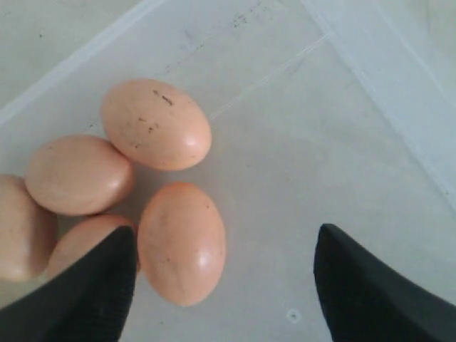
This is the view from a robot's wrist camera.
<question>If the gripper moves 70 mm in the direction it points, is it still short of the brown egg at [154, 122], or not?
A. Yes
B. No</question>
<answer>B. No</answer>
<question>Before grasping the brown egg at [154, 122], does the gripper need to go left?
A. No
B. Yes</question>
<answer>B. Yes</answer>
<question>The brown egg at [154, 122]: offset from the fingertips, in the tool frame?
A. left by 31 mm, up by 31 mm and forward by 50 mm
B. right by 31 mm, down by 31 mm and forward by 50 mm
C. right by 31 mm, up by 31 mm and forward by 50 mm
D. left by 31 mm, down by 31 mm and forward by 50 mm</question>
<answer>A. left by 31 mm, up by 31 mm and forward by 50 mm</answer>
